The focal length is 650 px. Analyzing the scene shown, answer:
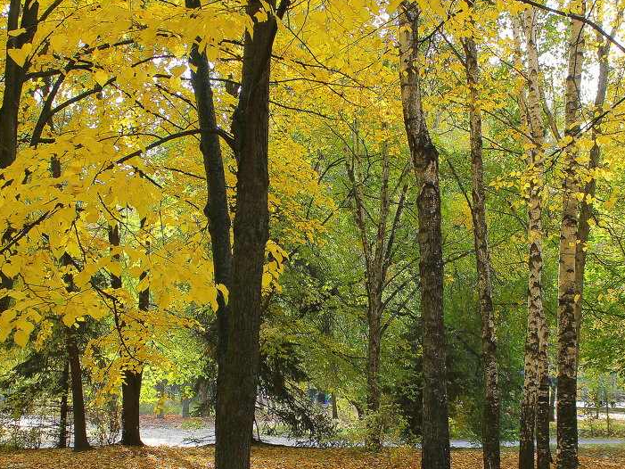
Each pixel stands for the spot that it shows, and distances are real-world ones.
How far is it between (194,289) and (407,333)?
16.2 metres

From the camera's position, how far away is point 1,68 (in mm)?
9442

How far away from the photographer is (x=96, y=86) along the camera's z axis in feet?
29.8

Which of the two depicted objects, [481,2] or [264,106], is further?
[481,2]

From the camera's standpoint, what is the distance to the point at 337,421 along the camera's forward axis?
69.9ft

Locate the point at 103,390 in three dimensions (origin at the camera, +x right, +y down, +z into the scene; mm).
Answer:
(-3906, 2931, 12288)

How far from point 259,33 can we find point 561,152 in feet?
14.2

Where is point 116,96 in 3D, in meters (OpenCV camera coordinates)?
(-2.88, -2.03, 9.81)

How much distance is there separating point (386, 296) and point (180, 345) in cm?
795

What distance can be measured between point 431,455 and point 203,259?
4.26 metres

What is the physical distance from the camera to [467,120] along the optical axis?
494 inches

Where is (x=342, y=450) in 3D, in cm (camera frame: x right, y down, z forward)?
(74, 523, 1544)

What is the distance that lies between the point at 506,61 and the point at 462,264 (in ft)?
32.4

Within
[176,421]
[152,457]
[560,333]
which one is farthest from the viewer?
[176,421]

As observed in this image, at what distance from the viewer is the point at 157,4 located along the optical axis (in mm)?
6056

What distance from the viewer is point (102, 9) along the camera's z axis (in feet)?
12.2

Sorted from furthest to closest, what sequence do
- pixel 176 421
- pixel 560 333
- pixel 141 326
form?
pixel 176 421 → pixel 141 326 → pixel 560 333

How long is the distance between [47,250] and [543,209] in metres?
14.2

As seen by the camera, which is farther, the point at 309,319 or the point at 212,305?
the point at 309,319

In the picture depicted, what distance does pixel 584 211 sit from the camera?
12786 millimetres

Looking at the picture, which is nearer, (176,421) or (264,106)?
(264,106)

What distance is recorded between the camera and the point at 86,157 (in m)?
3.48

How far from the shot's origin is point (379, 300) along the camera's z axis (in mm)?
15778
